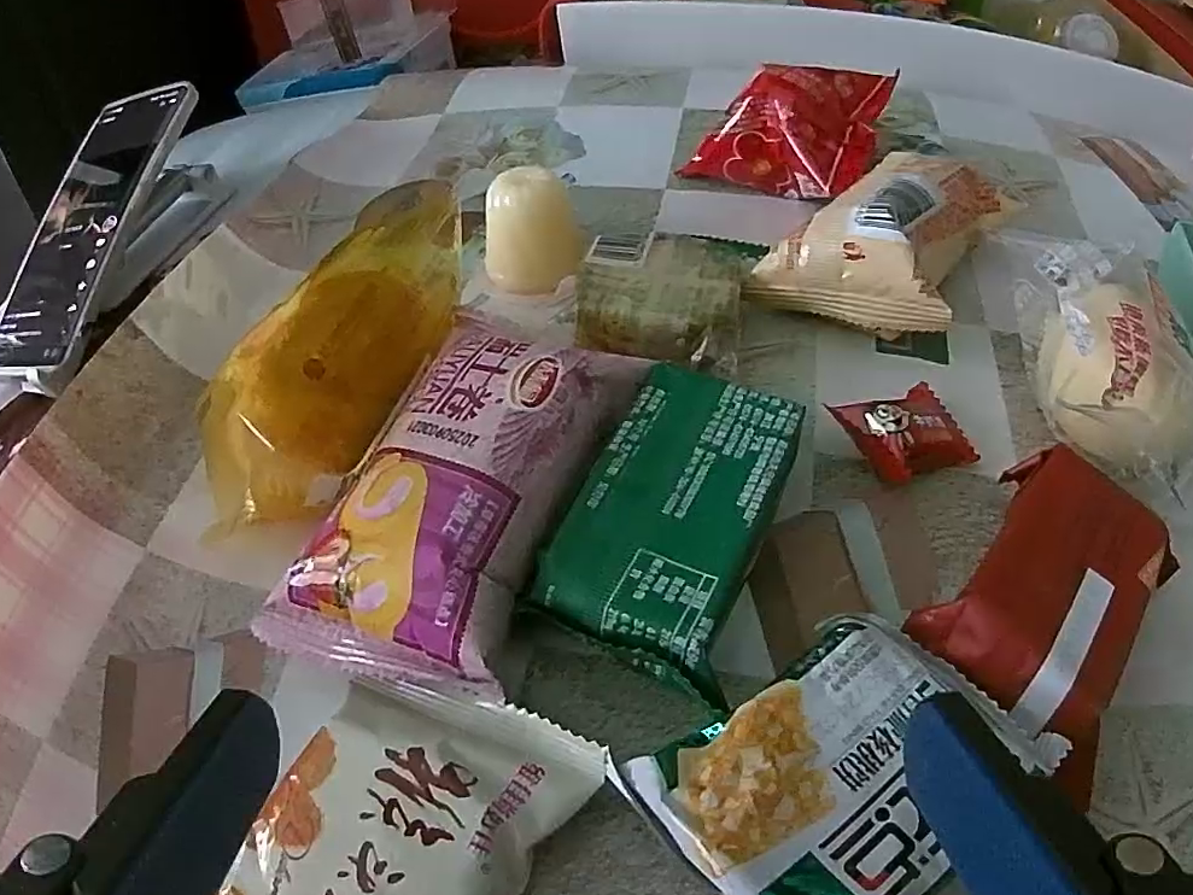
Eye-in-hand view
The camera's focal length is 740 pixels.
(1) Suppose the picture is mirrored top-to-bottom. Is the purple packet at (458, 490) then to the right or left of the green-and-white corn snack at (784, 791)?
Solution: left
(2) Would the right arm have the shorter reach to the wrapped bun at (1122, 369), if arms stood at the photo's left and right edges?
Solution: yes
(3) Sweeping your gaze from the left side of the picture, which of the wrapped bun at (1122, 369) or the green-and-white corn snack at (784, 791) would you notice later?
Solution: the wrapped bun
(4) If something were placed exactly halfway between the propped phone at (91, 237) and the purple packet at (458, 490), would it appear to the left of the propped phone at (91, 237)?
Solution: no
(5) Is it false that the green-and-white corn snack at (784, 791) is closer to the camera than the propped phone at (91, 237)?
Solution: no
